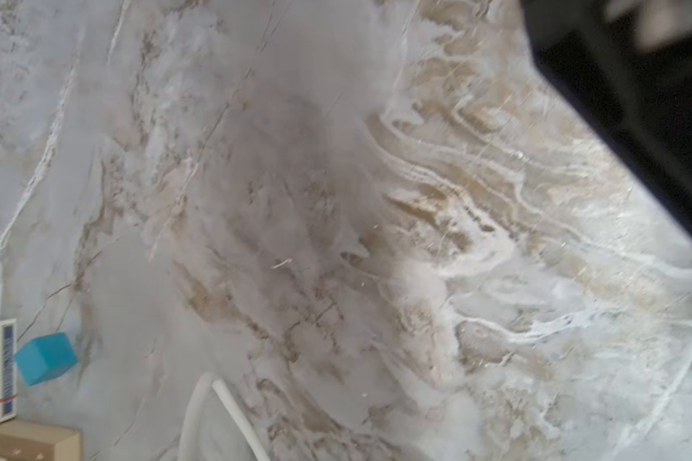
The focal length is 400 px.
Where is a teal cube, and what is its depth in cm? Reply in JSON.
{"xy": [43, 359], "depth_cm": 33.0}
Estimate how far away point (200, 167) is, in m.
0.318
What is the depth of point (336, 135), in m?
0.289
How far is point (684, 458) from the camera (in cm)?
24.2
